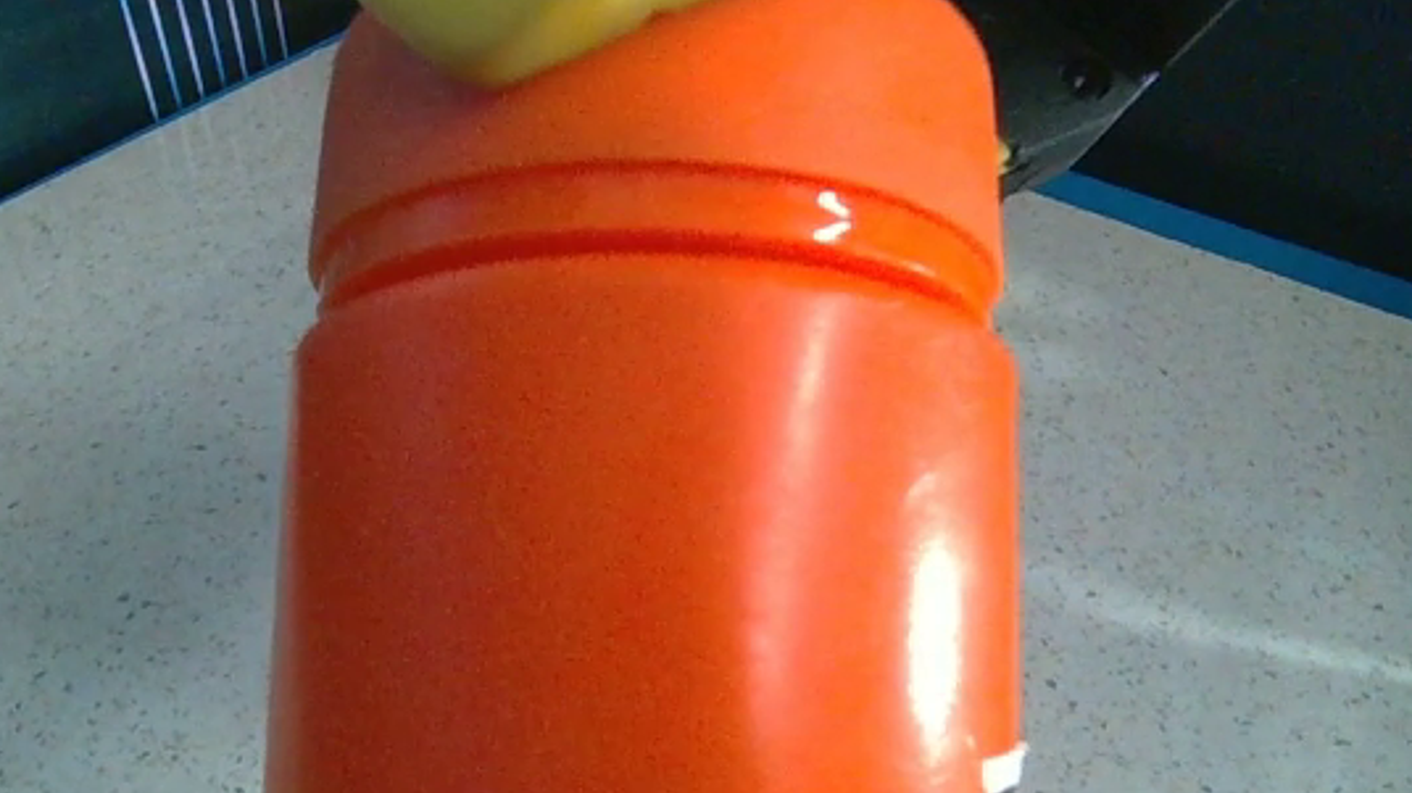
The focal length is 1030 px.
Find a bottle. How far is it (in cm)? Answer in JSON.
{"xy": [644, 662], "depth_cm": 5.1}
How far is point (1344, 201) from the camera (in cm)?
57.0
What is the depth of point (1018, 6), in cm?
12.6
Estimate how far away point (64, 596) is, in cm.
36.6
